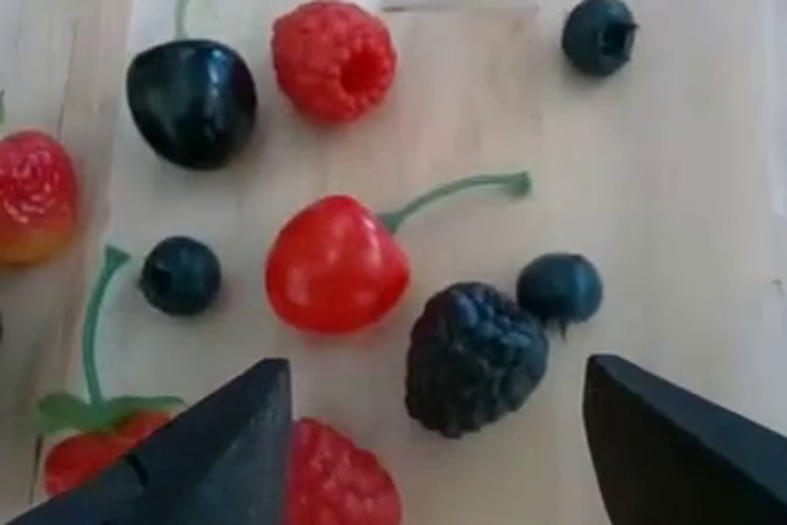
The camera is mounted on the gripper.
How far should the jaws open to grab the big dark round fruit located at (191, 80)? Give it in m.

0.023 m

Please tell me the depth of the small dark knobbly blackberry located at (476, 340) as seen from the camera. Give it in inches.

4.8 in

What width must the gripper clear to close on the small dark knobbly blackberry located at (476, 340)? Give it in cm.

2.2 cm

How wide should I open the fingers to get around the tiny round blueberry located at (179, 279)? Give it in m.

0.015 m

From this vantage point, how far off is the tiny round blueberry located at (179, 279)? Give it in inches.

5.4 in

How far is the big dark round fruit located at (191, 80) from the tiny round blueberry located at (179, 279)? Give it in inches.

1.5 in

